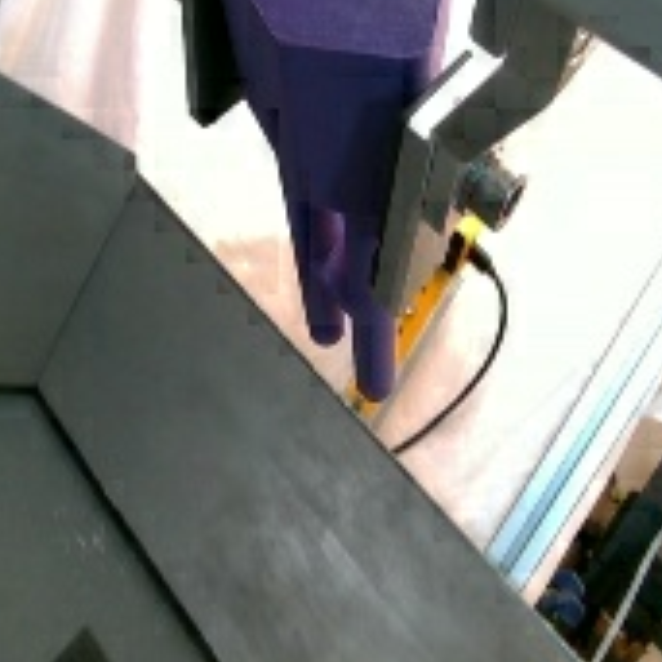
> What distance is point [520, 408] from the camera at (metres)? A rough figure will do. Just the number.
0.61
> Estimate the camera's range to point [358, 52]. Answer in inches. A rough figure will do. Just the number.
5
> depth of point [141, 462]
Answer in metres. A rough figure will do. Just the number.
0.50
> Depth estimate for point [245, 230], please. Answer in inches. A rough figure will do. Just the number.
27
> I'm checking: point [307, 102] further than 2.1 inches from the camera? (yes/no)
yes
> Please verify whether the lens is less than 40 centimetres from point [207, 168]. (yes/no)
no
